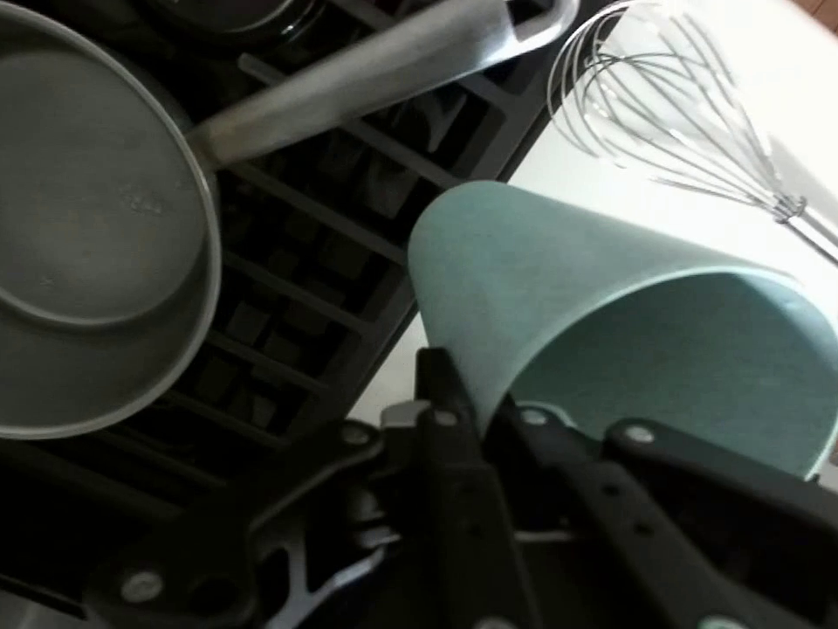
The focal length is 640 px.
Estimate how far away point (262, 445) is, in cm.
43.2
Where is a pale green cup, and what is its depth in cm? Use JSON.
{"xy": [735, 355], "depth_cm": 17.5}
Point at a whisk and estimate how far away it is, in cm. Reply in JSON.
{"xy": [642, 86], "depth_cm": 36.8}
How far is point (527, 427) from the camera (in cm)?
12.5
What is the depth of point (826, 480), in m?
0.48
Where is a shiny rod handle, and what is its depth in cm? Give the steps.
Location: (459, 36)
Edges: (370, 38), (395, 101)
Size in pixels = √((395 - 370)² + (101 - 38)²) = 68 px
True size ≈ 2.5 cm
Distance from the camera = focal length · true size / size in pixels = 640 · 2.5 / 68 = 23.5 cm
